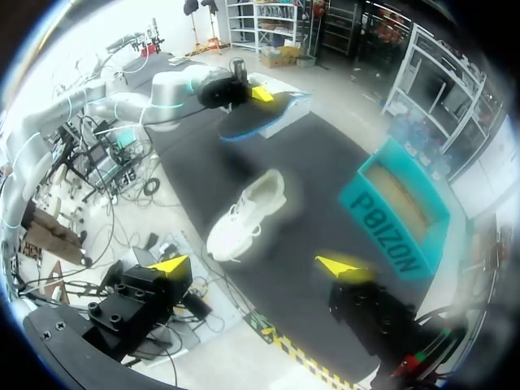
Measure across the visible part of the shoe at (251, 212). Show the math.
Real span ≈ 27.8 cm
Edge pixels: (213, 258), (282, 177)
Span in pixels = sqrt((282 - 213)^2 + (258 - 177)^2) = 106 px
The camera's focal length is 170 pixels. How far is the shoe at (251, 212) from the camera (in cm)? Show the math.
Distance from the camera = focal length * real span / span in pixels = 170 * 27.8 / 106 = 44.6 cm
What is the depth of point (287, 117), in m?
0.63
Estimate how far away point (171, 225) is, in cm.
129.2
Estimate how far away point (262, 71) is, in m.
2.58
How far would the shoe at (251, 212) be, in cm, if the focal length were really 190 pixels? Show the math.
Distance from the camera = focal length * real span / span in pixels = 190 * 27.8 / 106 = 49.8 cm
